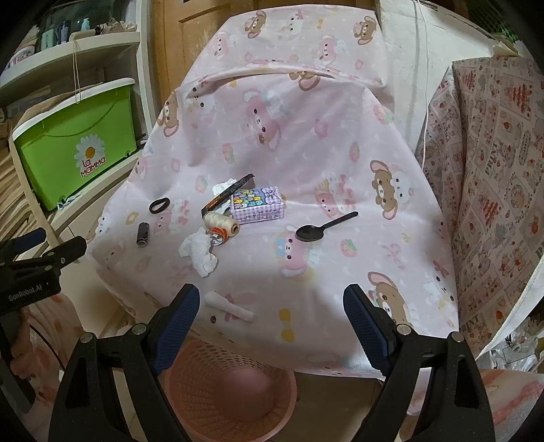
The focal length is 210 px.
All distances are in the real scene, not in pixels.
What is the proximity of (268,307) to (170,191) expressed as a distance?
0.947ft

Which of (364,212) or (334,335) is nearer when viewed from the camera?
(334,335)

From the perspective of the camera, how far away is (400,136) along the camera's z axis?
0.828 ft

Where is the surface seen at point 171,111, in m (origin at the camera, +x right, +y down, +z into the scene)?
(-0.182, -0.214, 0.303)

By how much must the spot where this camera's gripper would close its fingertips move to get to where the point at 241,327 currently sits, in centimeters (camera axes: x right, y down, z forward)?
(-2.9, 5.5, 4.9)

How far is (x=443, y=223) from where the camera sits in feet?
0.873

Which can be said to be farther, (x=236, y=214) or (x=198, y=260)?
(x=236, y=214)

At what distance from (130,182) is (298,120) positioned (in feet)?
1.108

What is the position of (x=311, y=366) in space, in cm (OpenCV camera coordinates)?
(3.7, 13.0, 16.6)

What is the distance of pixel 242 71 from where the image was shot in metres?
0.232

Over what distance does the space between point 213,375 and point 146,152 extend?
1.753ft

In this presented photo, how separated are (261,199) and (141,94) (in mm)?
623

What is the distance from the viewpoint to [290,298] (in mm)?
202

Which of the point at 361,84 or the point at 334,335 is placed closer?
the point at 334,335

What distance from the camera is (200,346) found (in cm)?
37.2

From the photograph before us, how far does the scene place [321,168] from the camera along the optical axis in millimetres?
288

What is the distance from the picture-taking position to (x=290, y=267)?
0.766 ft

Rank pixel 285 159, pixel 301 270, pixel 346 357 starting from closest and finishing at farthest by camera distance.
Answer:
pixel 346 357 < pixel 301 270 < pixel 285 159

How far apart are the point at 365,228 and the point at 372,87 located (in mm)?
255

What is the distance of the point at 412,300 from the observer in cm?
18.3

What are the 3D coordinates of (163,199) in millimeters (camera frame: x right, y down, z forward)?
(-202, -56, 347)

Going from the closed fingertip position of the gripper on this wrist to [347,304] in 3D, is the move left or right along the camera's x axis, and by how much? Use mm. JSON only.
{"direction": "right", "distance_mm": 40}

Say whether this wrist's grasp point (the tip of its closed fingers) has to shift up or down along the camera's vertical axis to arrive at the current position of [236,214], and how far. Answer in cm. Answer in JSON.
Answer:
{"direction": "up", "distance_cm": 5.7}

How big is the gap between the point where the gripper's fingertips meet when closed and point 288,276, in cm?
9.8

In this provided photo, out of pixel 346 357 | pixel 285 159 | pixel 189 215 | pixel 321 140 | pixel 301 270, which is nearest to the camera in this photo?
pixel 346 357

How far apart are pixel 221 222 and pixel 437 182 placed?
442mm

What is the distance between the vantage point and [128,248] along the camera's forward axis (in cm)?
26.1
